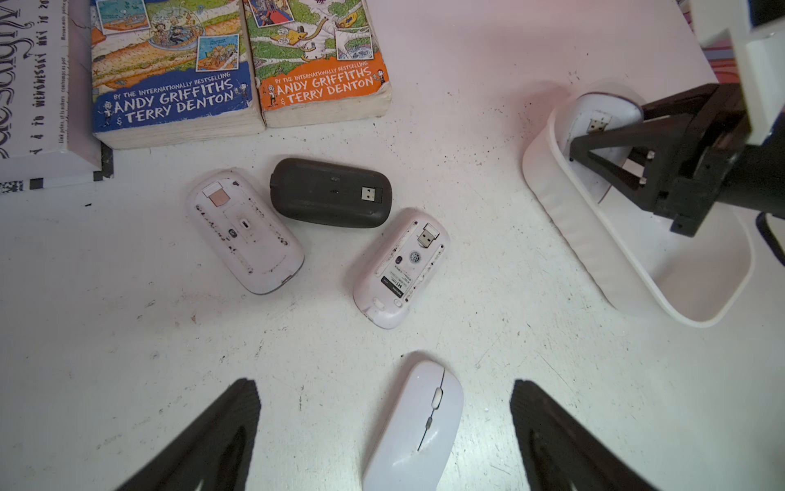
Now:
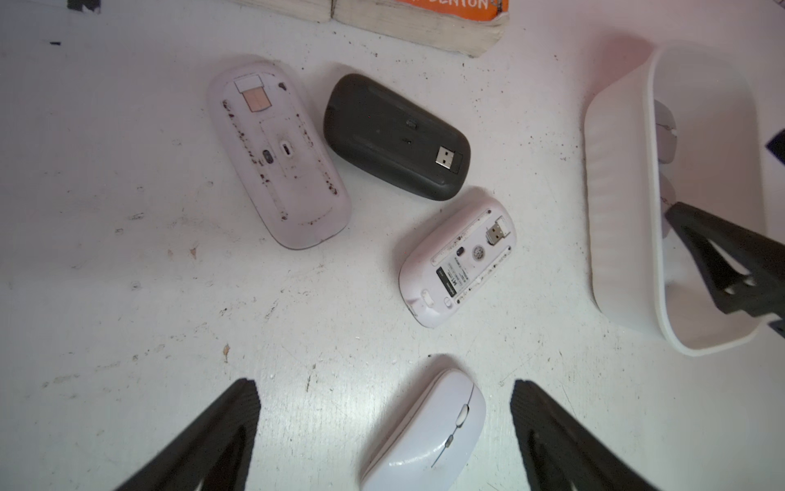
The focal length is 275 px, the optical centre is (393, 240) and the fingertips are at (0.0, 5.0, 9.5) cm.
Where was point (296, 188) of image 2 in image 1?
[256, 249]
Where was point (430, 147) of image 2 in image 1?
[354, 190]
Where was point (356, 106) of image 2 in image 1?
[290, 179]
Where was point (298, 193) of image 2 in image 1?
[258, 252]
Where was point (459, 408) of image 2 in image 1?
[432, 392]
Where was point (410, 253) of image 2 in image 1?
[360, 273]
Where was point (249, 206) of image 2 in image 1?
[228, 273]
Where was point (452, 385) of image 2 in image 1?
[423, 374]
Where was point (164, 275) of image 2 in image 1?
[175, 342]
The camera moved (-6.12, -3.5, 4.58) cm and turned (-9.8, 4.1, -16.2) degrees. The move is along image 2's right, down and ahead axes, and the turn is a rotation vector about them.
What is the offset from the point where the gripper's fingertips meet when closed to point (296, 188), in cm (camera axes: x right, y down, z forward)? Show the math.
In image 1: (256, 249)
Lens distortion: small
With the camera's turn undone = (256, 249) rotated by (9.8, -4.1, 16.2) degrees = (237, 158)
Parallax in x = 237 - 296 = -59 px
Pixels from centre = 237 - 393 = -156 px
Depth = (focal length * move right - pixels from centre * move ahead) / parallax = (275 * (-6.12) - (-156) * 4.58) / (-59) = (-1683 - (-714.48)) / (-59) = -968.52 / (-59) = 16.4 cm
Right of the camera ≈ -5.8 cm
Down from the camera ≈ -2.9 cm
From the fingertips = (right, down, depth) - fingertips = (-5.8, -2.9, 16.4) - (0.0, 5.0, 9.5) = (-5.8, -7.9, 6.9) cm
Between the fingers? no
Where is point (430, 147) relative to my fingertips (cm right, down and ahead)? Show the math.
In image 1: (354, 190)
Lens distortion: small
With the camera's turn undone = (354, 190) rotated by (9.8, -4.1, 16.2) degrees = (355, 127)
Parallax in x = 355 - 430 = -75 px
Pixels from centre = 355 - 393 = -38 px
Depth = (focal length * move right - pixels from centre * move ahead) / parallax = (275 * (-6.12) - (-38) * 4.58) / (-75) = (-1683 - (-174.04)) / (-75) = -1508.96 / (-75) = 20.1 cm
Right of the camera ≈ 2.7 cm
Down from the camera ≈ -6.4 cm
From the fingertips = (right, down, depth) - fingertips = (2.7, -6.4, 20.1) - (0.0, 5.0, 9.5) = (2.7, -11.4, 10.6) cm
Between the fingers? no
